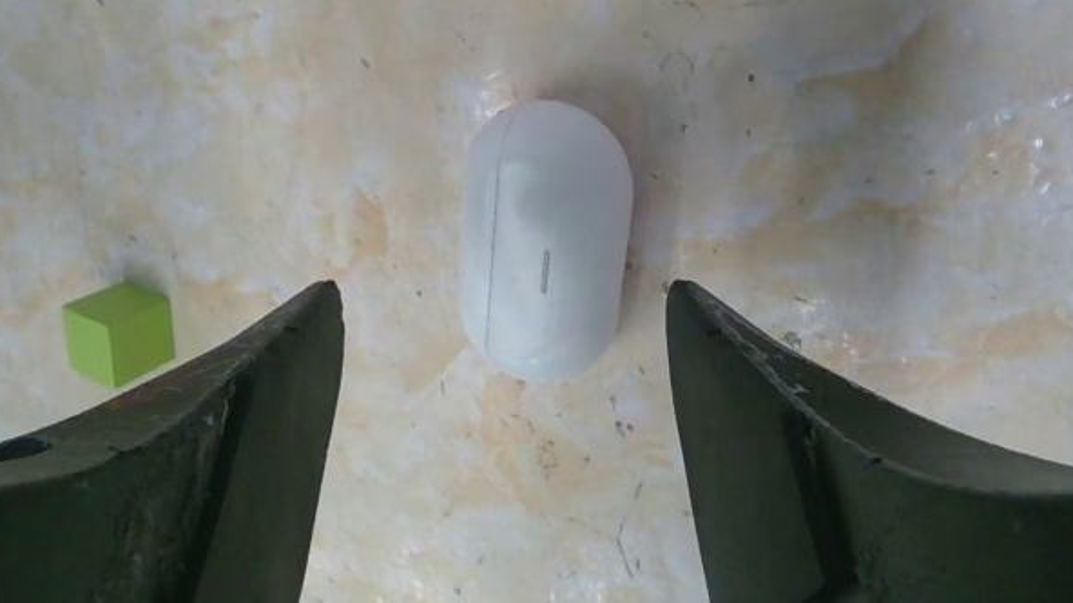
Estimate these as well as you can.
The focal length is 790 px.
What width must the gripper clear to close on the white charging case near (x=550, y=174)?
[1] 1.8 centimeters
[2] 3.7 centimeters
[2]
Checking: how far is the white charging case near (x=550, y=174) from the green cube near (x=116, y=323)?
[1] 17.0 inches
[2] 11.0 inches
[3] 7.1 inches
[3]
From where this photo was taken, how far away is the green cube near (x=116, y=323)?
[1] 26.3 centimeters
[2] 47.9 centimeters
[1]
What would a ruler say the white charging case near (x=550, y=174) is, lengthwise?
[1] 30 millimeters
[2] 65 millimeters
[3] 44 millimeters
[2]
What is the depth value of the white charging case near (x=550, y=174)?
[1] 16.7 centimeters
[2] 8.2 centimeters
[1]
